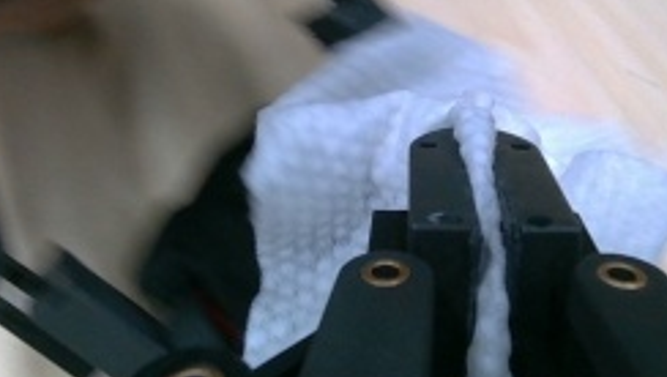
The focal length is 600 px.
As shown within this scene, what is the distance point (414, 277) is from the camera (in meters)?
0.068

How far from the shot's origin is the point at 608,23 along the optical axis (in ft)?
0.597

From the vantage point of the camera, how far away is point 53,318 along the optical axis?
10.9 cm

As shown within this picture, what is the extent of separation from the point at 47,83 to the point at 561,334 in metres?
0.162

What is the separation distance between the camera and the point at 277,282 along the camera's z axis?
4.51 inches

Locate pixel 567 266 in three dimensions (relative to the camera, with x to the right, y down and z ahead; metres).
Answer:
(0.029, 0.010, 0.071)

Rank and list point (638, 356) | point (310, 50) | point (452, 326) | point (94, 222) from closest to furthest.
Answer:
point (638, 356) < point (452, 326) < point (94, 222) < point (310, 50)

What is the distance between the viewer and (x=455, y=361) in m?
0.076

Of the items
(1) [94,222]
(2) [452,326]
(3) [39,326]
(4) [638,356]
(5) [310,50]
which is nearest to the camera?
(4) [638,356]

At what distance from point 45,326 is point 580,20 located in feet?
0.551

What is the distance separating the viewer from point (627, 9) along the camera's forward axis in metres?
0.184

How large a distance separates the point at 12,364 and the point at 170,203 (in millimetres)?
48

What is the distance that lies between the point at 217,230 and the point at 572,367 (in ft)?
0.239

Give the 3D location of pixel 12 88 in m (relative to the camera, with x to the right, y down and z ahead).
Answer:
(-0.091, -0.029, 0.180)

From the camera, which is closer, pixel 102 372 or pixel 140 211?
pixel 102 372

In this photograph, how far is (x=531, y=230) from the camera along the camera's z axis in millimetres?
70

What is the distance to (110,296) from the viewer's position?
0.376 feet

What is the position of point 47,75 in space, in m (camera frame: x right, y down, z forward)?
(-0.082, -0.034, 0.182)

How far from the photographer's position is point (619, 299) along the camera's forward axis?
61mm

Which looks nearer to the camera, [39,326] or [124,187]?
[39,326]

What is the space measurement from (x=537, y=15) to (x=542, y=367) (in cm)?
14.1

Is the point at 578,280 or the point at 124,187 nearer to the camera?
the point at 578,280
